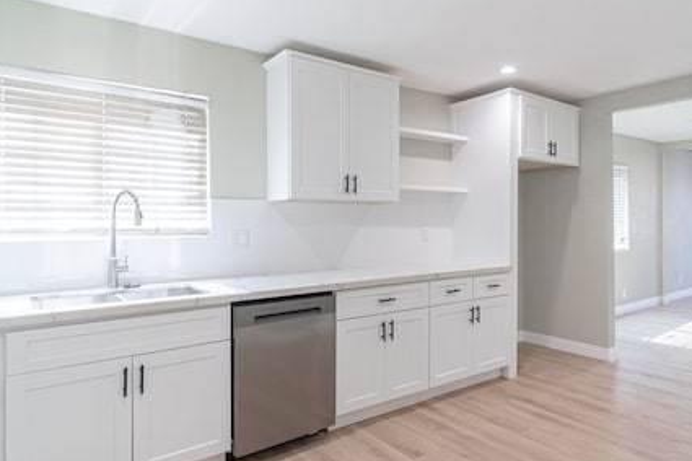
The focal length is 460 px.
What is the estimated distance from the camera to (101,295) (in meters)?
2.51

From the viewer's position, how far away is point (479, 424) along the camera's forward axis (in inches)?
117

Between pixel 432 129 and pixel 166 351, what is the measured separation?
2934mm

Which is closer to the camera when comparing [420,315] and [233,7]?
[233,7]

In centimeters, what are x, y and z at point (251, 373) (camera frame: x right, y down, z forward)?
(-50, 76, 248)

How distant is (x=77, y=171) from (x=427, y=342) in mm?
2475

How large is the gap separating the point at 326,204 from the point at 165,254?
121cm

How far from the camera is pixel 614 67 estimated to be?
136 inches

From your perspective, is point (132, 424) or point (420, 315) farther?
point (420, 315)

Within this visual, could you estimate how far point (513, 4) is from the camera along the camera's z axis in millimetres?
2451

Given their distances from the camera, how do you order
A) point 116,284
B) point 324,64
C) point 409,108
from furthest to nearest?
point 409,108, point 324,64, point 116,284

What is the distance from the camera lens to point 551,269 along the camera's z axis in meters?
4.66

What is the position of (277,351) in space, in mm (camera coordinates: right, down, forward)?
(-375, 667, 2562)

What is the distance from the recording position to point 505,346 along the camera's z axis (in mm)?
3784

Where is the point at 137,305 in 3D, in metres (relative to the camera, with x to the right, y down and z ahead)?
(-0.95, 0.34, 2.14)

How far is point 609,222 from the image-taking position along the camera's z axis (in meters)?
4.20

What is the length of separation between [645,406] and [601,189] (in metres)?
1.96

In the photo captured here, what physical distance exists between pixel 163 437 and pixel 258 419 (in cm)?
47

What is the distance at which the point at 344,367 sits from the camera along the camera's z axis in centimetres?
285

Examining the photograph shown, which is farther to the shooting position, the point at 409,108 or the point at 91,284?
the point at 409,108

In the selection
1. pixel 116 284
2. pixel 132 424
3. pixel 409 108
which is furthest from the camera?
pixel 409 108

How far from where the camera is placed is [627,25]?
2.69m

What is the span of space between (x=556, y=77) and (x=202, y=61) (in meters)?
2.75
